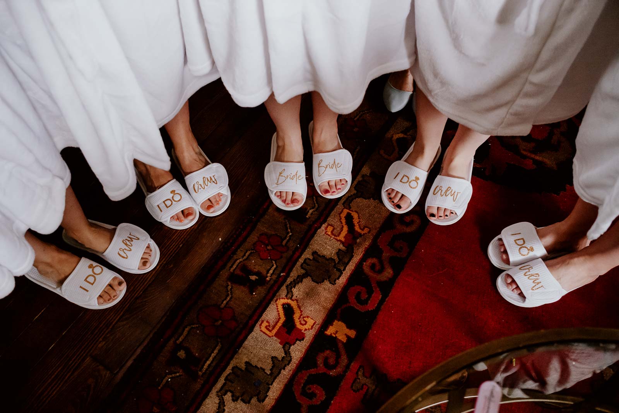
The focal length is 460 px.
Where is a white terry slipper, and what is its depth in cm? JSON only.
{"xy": [81, 284], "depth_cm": 104.0}
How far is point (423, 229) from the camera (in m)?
1.153
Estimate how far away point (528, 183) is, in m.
1.217
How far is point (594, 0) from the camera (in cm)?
70.9
